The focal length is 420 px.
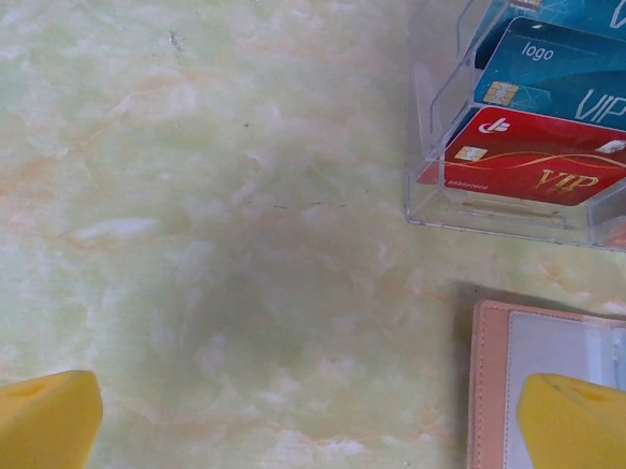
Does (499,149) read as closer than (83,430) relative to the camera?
No

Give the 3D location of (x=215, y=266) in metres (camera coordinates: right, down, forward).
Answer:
(-0.040, 0.013, 0.171)

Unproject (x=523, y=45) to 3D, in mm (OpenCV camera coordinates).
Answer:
(73, -66, 147)

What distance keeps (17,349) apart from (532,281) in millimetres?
219

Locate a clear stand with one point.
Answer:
(433, 140)

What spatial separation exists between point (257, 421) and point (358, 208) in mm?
98

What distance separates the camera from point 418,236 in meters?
0.194

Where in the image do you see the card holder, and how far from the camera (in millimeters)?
[562,349], 184 millimeters

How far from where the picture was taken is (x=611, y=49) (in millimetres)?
151

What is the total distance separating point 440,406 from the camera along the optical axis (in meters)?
0.179

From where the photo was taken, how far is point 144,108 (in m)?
0.179

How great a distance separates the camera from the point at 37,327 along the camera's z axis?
15.2 cm

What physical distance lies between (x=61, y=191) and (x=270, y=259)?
0.286ft

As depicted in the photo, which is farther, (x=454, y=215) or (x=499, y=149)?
(x=454, y=215)

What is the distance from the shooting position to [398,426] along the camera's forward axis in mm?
173

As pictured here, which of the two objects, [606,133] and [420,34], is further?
[420,34]

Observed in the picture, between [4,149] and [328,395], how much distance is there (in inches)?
6.37

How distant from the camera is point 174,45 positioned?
0.619ft

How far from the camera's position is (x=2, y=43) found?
17.2cm
